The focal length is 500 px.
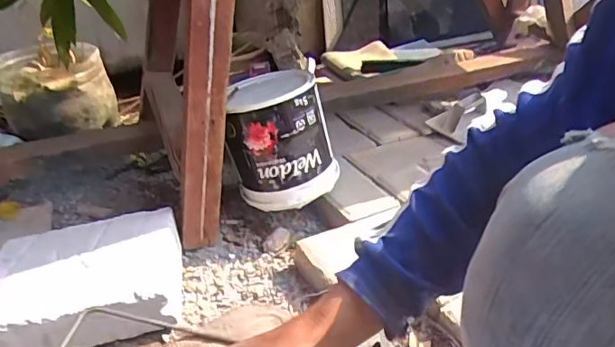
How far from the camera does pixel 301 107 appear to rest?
0.782 meters

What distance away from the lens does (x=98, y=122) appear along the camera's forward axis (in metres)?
1.145

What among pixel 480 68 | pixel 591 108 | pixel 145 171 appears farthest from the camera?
pixel 480 68

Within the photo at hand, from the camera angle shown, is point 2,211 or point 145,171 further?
point 145,171

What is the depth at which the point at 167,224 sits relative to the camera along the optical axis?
29.94 inches

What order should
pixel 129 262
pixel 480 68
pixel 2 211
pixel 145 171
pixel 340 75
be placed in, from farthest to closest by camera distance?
pixel 340 75
pixel 480 68
pixel 145 171
pixel 2 211
pixel 129 262

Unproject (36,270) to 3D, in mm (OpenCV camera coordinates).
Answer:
(-369, 132, 697)

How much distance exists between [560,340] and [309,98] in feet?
2.270

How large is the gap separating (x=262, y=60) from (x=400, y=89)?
0.493 m

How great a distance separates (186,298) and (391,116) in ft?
2.243

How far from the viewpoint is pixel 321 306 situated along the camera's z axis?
0.378 meters

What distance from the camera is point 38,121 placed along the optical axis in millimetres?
1090

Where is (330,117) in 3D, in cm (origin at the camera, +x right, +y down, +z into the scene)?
(5.1, -12.1, 108.4)

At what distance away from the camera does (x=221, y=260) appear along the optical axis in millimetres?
816

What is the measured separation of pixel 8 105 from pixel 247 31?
73.8 cm

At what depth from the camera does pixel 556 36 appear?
138.7cm

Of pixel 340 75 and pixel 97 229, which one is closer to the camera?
pixel 97 229

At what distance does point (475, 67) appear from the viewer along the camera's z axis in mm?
1323

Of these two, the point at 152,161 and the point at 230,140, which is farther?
the point at 152,161

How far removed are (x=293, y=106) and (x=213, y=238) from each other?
0.265 m

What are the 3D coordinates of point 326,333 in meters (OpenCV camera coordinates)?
(0.014, 0.116, 0.360)

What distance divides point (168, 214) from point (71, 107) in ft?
1.536

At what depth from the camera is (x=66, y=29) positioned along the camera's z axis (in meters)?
0.918
